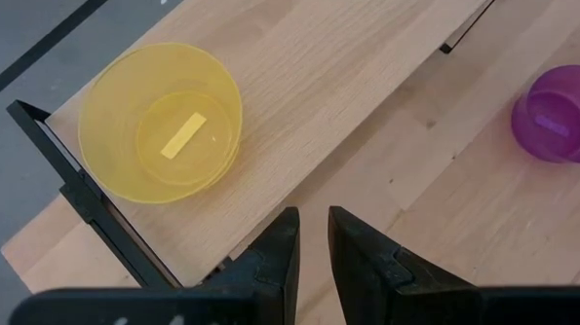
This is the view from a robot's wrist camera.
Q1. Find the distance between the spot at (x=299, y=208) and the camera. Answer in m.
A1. Depth: 0.388 meters.

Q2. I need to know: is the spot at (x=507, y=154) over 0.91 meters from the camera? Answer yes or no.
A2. no

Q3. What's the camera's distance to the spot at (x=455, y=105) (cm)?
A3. 40.8 centimeters from the camera.

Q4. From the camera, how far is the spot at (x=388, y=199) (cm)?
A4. Approximately 38.7 centimeters.

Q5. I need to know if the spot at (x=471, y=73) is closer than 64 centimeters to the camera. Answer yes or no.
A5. yes

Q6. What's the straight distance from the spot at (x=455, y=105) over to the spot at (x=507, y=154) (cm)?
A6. Around 8.7 centimeters, point to point.

